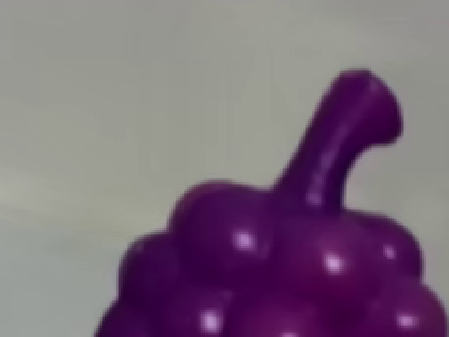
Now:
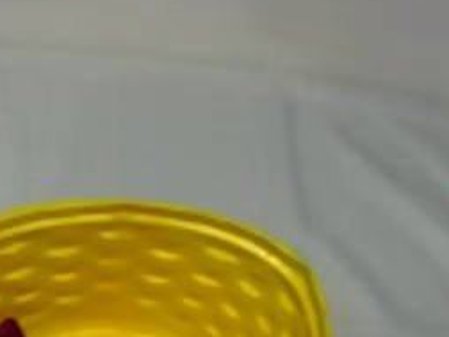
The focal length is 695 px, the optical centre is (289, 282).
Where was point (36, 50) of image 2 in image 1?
hidden
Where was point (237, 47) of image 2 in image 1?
hidden
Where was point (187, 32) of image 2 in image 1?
hidden
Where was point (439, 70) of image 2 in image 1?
out of view
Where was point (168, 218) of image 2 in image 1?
out of view
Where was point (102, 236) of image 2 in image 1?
out of view
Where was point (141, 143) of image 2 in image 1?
out of view
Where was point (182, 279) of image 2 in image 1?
out of view
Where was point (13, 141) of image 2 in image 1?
out of view
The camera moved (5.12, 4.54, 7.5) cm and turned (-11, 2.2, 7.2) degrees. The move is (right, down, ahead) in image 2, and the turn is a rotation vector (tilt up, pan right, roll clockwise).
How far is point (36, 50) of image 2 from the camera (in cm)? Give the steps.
Match in image 1: hidden, so can't triangulate
Depth ≈ 48.0 cm
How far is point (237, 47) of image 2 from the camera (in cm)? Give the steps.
Match in image 1: hidden, so can't triangulate
Depth ≈ 51.4 cm
